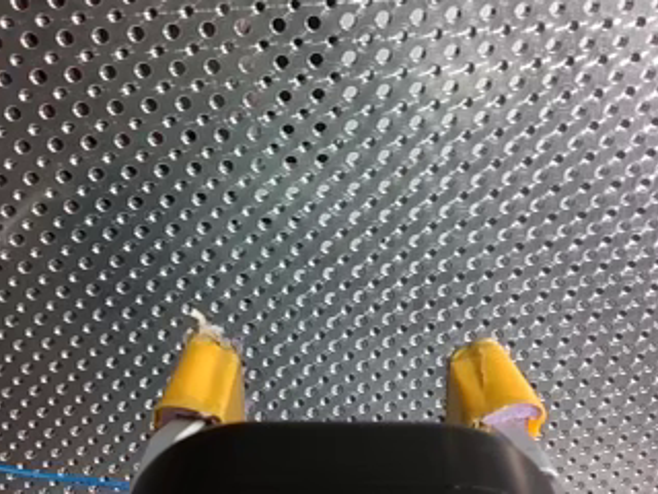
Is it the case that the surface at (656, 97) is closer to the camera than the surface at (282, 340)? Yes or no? yes
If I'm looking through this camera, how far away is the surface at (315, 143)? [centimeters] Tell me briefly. It's 38.7cm away.
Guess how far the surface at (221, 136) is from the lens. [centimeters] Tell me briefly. About 38.6cm from the camera.
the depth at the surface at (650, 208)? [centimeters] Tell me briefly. Approximately 41.4cm.
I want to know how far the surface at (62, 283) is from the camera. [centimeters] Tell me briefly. It's roughly 42.0cm from the lens.
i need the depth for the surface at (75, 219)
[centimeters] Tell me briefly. Looks like 40.1cm.
